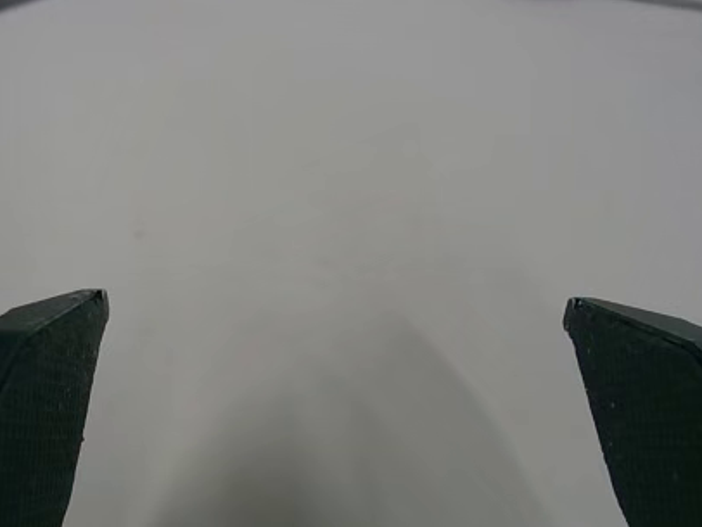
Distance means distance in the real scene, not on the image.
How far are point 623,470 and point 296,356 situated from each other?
0.082 m

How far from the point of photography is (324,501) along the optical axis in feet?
0.421

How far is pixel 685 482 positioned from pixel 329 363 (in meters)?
0.089

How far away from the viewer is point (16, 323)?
7.5cm

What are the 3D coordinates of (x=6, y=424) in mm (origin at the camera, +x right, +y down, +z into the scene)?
(-34, 16, 64)

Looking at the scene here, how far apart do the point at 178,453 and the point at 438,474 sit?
5.1cm

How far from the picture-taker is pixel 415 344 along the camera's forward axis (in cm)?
16.1

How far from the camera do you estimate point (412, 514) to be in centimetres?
12.7

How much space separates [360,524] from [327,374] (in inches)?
1.45

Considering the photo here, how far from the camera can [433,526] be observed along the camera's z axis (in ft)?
0.411

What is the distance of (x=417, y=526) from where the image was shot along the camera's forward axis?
0.125 m

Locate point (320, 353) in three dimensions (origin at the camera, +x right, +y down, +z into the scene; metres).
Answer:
(-0.007, 0.021, 0.157)

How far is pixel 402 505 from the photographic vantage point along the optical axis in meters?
0.129

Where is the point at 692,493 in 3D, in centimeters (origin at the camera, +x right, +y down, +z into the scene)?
(3.6, 2.4, 7.4)

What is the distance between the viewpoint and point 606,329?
0.314 ft

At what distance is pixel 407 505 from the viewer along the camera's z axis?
0.129 meters

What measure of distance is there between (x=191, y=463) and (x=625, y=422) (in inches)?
3.20
